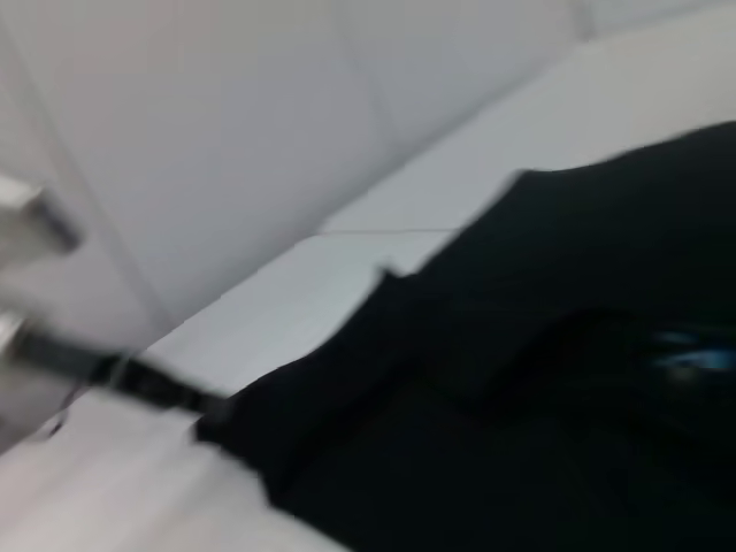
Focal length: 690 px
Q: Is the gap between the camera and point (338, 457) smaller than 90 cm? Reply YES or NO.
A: YES.
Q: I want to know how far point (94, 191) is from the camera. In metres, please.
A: About 0.802 m.
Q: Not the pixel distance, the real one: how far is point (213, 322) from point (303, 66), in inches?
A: About 14.6 in.
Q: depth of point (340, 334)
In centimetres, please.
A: About 57.0 cm.
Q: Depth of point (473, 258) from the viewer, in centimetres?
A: About 58.7 cm.
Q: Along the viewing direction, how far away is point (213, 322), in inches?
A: About 29.9 in.
